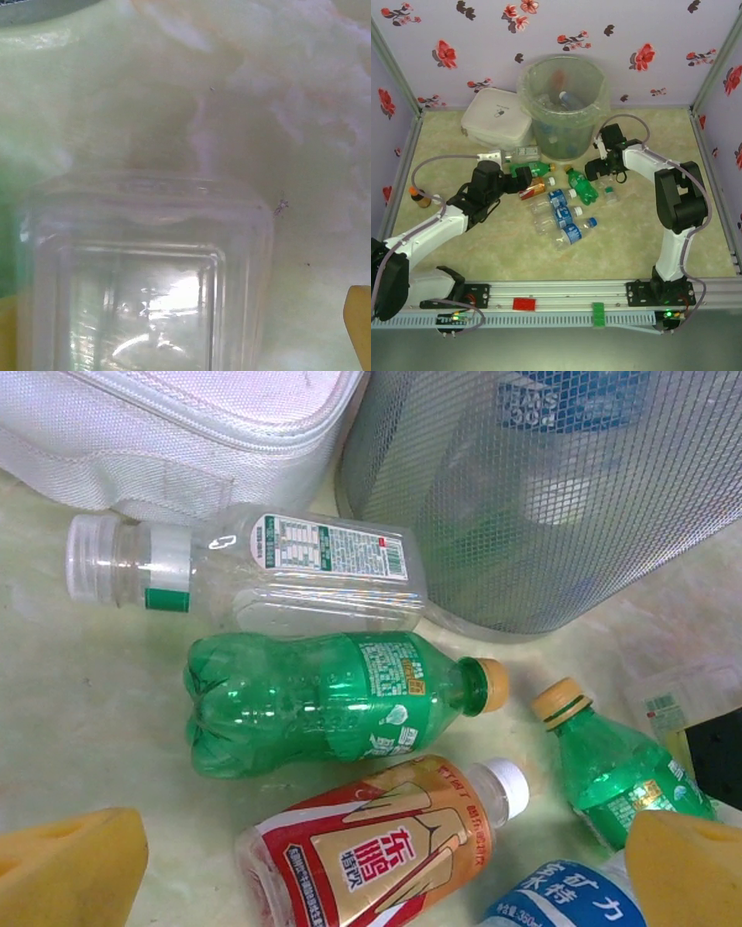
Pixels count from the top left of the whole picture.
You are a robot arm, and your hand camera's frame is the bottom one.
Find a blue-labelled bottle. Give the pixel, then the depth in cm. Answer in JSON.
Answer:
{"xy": [565, 913], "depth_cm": 19.5}

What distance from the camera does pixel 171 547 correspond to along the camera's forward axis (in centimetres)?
21.7

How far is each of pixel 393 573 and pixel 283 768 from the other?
0.358 feet

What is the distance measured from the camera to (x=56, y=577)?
23.8cm

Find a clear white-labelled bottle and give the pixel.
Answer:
(282,566)

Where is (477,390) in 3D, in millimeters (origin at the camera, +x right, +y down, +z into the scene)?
(45, -110, 204)

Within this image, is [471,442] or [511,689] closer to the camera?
[471,442]

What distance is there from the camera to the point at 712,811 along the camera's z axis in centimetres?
25.6

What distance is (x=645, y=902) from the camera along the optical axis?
0.281ft

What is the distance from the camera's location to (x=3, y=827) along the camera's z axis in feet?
0.608

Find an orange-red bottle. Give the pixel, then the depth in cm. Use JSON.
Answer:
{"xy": [392, 846], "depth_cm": 18.0}

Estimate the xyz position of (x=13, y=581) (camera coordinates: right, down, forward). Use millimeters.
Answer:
(-168, -32, 229)

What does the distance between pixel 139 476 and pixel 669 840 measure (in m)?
0.243

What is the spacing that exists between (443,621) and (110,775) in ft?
0.664

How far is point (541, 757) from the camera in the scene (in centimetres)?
30.0

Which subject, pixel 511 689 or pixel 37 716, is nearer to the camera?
pixel 37 716

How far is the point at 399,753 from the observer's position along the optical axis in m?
0.226

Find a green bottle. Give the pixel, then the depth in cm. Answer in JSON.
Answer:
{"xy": [330, 702], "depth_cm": 19.9}

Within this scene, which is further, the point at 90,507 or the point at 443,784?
the point at 90,507

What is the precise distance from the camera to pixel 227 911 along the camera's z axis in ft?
0.656

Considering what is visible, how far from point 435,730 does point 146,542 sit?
155 mm
